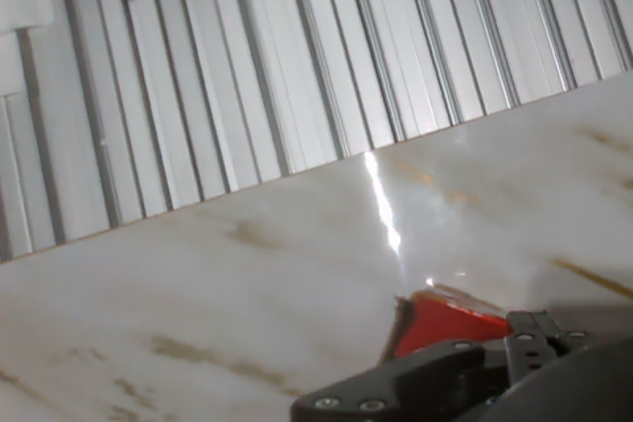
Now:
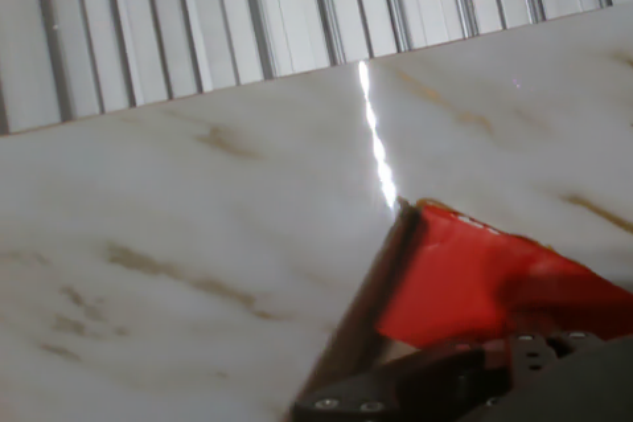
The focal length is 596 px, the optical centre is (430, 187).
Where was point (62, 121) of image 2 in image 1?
[110, 227]
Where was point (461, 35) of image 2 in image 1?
[449, 123]
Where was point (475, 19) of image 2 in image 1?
[459, 109]
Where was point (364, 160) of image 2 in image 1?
[373, 242]
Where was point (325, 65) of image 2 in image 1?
[333, 159]
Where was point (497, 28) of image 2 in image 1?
[479, 115]
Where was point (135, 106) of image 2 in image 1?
[172, 209]
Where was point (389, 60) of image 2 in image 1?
[388, 149]
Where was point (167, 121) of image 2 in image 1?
[199, 221]
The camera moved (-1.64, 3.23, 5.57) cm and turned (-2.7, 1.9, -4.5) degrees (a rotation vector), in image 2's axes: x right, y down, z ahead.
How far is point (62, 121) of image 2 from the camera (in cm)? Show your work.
In image 1: (110, 227)
Lens distortion: small
Corrected for the turn = (110, 227) rotated by (2.7, -1.9, 4.5) degrees = (83, 173)
Shift in y = 173 - 121 = 52 px
Pixels from centre = 173 - 187 = -14 px
Depth = (focal length * move down - pixels from centre * move ahead) / shift = (596 * 3.23 - (-14) * 5.57) / 52 = (1925.08 - (-77.98)) / 52 = 2003.06 / 52 = 38.5 cm
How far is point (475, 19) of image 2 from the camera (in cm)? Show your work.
In image 1: (459, 109)
Lens distortion: small
Corrected for the turn = (459, 109) rotated by (2.7, -1.9, 4.5) degrees = (447, 82)
Shift in y = 82 - 19 = 63 px
Pixels from centre = 82 - 187 = -105 px
Depth = (focal length * move down - pixels from centre * move ahead) / shift = (596 * 3.23 - (-105) * 5.57) / 63 = (1925.08 - (-584.85)) / 63 = 2509.93 / 63 = 39.8 cm
